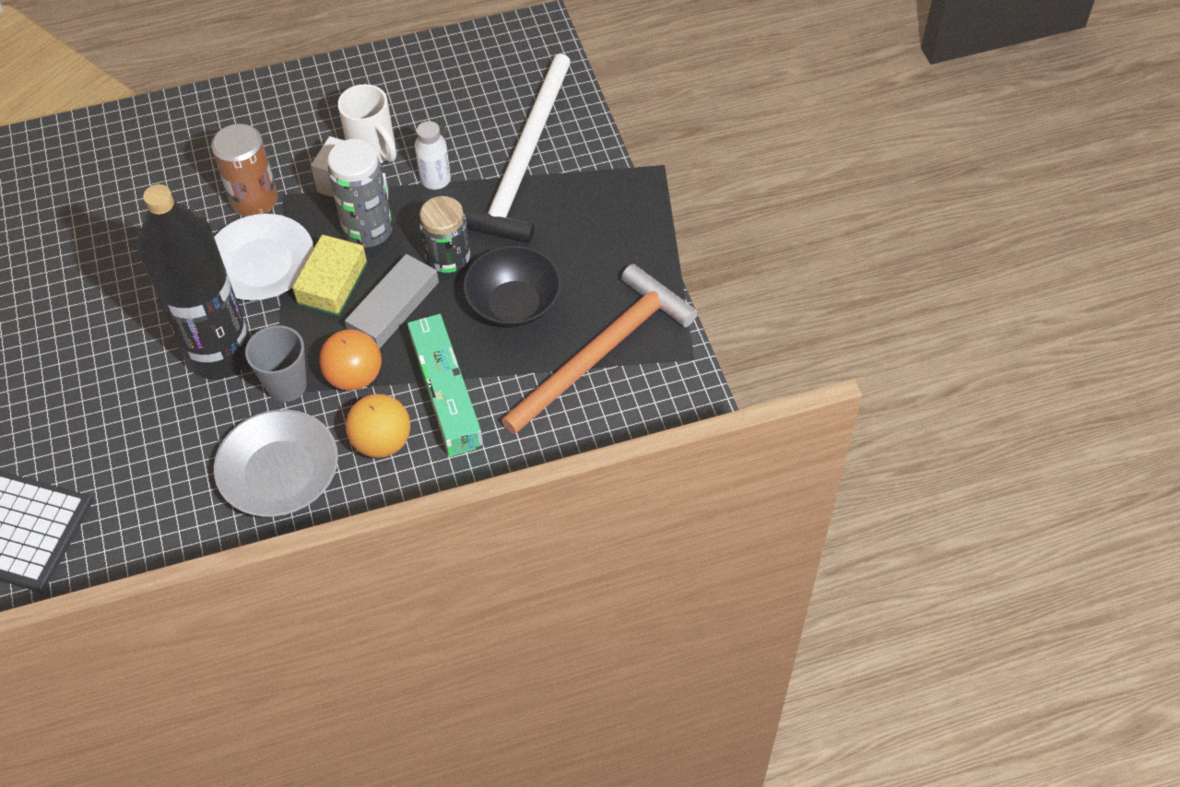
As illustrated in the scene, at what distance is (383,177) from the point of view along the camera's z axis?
2.057 meters

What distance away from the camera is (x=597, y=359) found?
1.913 metres

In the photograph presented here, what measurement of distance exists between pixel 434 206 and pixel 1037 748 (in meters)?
1.400

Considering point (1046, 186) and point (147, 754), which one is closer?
point (147, 754)

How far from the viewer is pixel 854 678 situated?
102.50 inches

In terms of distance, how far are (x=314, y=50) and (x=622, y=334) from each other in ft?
5.947

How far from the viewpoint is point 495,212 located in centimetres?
203.3

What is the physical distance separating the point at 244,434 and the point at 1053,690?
1498 mm

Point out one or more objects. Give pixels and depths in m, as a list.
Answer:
- jar (359,193): 1.936 m
- plate (276,463): 1.851 m

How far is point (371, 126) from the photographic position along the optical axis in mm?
2055

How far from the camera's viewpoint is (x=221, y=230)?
2033mm

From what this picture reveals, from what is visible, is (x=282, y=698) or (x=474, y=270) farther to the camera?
(x=474, y=270)

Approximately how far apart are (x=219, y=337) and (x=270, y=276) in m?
0.174

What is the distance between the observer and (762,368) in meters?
2.957

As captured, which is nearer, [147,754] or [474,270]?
[147,754]

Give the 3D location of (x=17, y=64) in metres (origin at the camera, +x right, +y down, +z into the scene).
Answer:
(-1.066, -0.612, 2.798)

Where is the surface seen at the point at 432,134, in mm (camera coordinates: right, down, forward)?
(-211, -348, 2015)

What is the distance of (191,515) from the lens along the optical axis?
1.817m
